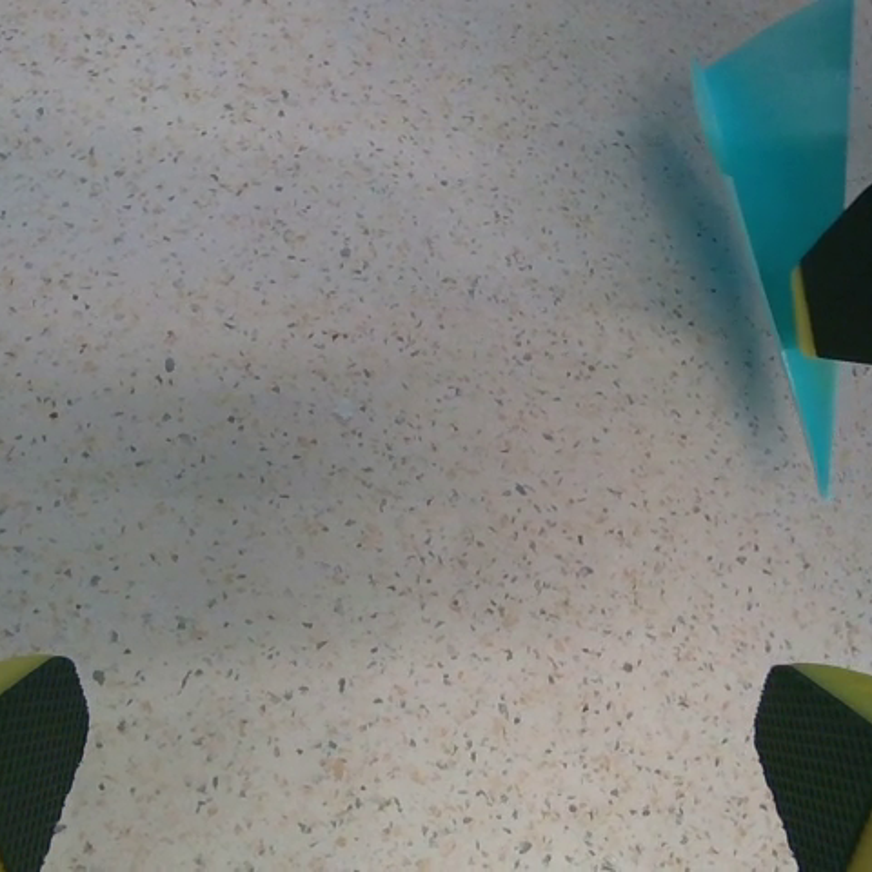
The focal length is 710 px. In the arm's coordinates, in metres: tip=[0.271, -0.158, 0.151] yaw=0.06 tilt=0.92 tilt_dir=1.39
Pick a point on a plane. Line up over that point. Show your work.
Plane: at (778, 164)
Spot straight below the gripper: (286, 718)
Gap right in the picture ≈ 0.178 m
Gap up in the picture ≈ 0.215 m
Picture right, in the arm's axes = (cos(yaw), sin(yaw)) = (cos(0.06), sin(0.06)) = (0.998, 0.060)
Picture up, in the arm's axes = (-sin(yaw), cos(yaw)) = (-0.060, 0.998)
Move = gap right × picture right + gap up × picture up = 0.178 × (0.998, 0.060) + 0.215 × (-0.060, 0.998) = (0.165, 0.225) m
New position = tip + move = (0.271, -0.158) + (0.165, 0.225) = (0.436, 0.067) m
Length of the move = √(0.165² + 0.225²) = 0.279 m
Lined up to begin with (within 0.02 m)? 0.279 ≥ 0.02, so no
